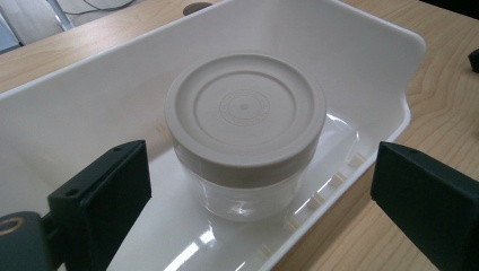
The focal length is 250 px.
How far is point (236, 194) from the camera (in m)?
0.121
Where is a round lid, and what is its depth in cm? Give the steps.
Position in the image: (245, 113)
Edges: (166, 120), (323, 120)
Size in pixels = 323 - 166 = 157 px
Real size ≈ 7.2 cm
Depth = focal length · real size / size in pixels = 250 · 7.2 / 157 = 11.5 cm
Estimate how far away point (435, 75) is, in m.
0.262
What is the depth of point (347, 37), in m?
0.182
